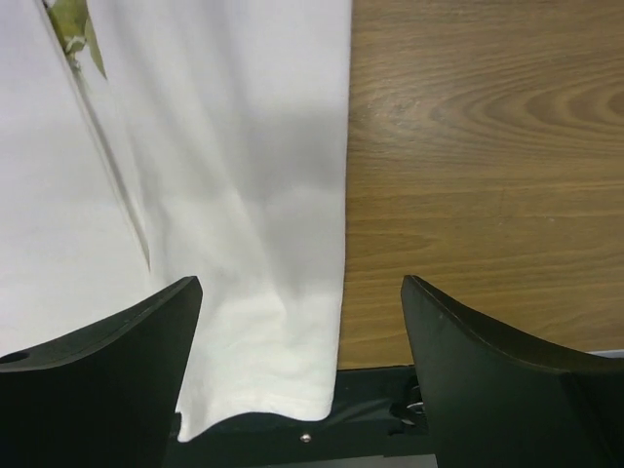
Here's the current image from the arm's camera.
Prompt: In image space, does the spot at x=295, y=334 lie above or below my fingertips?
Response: below

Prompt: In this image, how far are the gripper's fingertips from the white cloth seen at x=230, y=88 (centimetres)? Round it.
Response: 9

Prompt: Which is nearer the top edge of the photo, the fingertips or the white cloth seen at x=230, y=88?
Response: the white cloth seen at x=230, y=88

